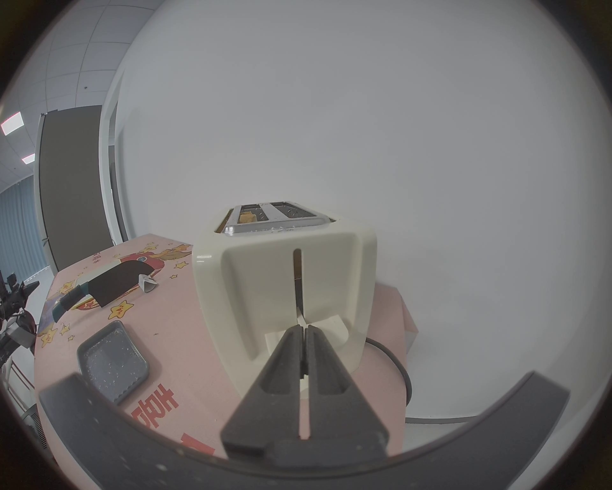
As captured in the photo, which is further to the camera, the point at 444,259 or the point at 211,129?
the point at 211,129

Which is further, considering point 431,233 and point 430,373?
point 430,373

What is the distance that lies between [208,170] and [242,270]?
0.42 meters

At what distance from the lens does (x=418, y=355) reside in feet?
1.04

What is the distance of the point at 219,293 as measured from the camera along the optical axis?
7.5 cm

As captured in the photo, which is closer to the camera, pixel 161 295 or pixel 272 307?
pixel 272 307

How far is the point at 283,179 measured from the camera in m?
0.31

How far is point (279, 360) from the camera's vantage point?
0.06 m

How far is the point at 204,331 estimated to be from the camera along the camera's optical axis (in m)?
0.20

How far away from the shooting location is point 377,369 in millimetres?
150

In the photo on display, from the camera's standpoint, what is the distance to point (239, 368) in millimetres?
93

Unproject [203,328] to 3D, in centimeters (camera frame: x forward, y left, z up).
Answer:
(20.2, 14.9, -12.4)

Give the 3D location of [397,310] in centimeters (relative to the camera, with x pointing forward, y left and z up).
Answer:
(24.0, -15.1, -11.1)

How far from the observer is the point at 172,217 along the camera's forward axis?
20.50 inches

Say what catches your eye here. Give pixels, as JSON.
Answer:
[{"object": "bread", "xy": [247, 218]}]

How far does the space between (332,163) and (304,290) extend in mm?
243

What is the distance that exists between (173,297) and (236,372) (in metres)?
0.26

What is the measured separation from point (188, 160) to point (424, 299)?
699 mm
